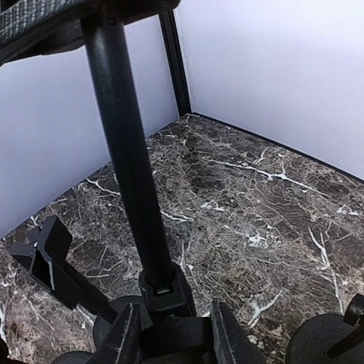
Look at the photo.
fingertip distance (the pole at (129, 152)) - 6 centimetres
